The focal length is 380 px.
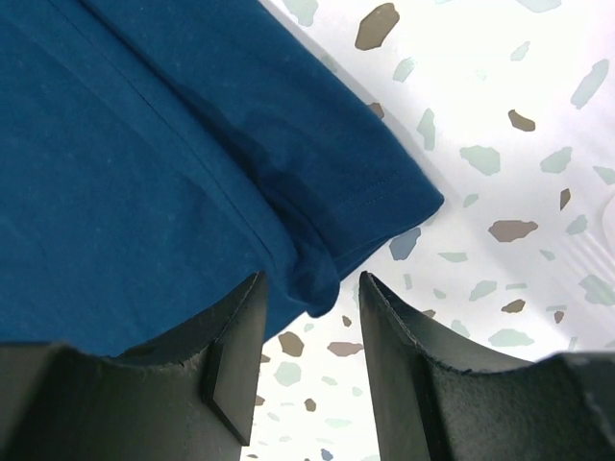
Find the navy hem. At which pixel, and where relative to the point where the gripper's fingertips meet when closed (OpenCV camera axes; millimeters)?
(258, 229), offset (-27, -22, 40)

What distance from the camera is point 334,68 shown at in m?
0.164

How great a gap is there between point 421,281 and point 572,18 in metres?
0.134

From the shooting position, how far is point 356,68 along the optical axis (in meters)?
0.163

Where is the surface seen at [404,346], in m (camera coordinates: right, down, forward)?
(0.018, 0.023, 0.078)

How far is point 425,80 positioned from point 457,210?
0.213 feet

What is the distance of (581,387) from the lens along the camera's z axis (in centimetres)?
3.2

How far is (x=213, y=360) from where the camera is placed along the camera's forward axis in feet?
0.241

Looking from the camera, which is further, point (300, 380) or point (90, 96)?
point (300, 380)

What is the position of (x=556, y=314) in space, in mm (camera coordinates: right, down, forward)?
(136, 44, 210)

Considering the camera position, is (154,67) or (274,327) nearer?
(154,67)

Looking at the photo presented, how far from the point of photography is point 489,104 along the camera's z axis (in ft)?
0.537

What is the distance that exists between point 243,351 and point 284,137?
0.348 feet

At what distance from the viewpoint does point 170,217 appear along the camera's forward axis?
0.206 m

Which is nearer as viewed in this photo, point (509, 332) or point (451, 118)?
point (451, 118)

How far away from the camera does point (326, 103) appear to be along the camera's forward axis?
0.165 metres

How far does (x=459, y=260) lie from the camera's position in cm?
20.1

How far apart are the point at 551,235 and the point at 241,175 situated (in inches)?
6.18
